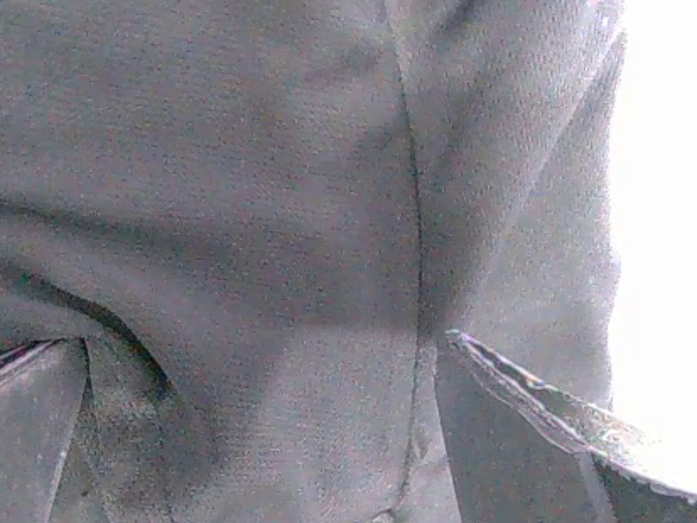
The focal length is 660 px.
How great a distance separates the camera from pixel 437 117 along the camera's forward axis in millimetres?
150

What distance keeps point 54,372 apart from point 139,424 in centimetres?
2.9

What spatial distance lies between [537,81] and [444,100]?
2.0cm

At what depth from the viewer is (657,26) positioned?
18.5 cm

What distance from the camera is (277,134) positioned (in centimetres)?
13.4

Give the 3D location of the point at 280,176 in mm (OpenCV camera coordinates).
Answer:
(-14, -18, 138)

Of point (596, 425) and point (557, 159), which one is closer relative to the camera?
point (596, 425)

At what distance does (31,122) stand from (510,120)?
0.099 meters

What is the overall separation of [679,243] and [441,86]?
0.122 metres

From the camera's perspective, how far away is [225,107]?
12.8 centimetres

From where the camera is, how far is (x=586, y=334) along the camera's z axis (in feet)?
0.654

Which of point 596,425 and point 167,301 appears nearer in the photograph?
point 596,425

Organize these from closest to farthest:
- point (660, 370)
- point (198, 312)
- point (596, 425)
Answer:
point (596, 425) < point (198, 312) < point (660, 370)

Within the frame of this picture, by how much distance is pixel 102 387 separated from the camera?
5.61 inches

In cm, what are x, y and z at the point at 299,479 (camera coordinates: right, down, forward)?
(-1.2, 5.3, 16.0)

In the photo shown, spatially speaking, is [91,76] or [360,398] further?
[360,398]

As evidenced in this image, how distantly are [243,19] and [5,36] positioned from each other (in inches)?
1.70

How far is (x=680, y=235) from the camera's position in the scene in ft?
0.739

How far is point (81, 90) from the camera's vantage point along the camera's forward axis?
0.380ft

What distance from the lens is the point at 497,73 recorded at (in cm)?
14.7

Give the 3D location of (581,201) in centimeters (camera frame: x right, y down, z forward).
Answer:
(6.0, -1.5, 17.7)

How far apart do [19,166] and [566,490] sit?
0.337 feet

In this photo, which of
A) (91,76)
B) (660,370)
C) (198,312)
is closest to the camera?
(91,76)
